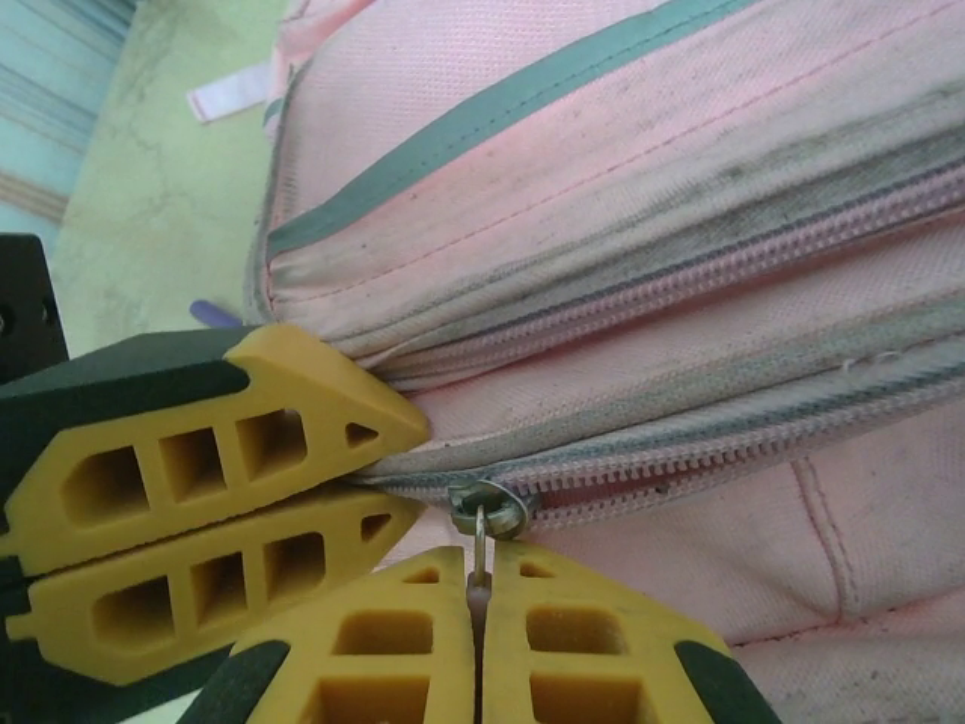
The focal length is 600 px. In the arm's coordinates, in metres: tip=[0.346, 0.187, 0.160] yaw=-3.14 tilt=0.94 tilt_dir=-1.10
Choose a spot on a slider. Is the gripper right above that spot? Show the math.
Slider: at (487, 506)
Where the gripper would land: (699, 570)
Error right in the image: about 0.001 m
Error up in the image: about 0.010 m
Image right, in the arm's axes = (cos(yaw), sin(yaw)) = (cos(-3.14), sin(-3.14)) = (-1.000, -0.002)
Image up, in the arm's axes = (-sin(yaw), cos(yaw)) = (0.002, -1.000)
Move = error right * image right + error up * image up = 0.001 * (-1.000, -0.002) + 0.010 * (0.002, -1.000) = (-0.001, -0.010) m
New position = tip + move = (0.346, 0.187) + (-0.001, -0.010) = (0.345, 0.177) m
Distance to move = sqrt((-0.001)^2 + (-0.010)^2) = 0.010 m
Lined up (within 0.02 m)? 0.010 < 0.02, so yes
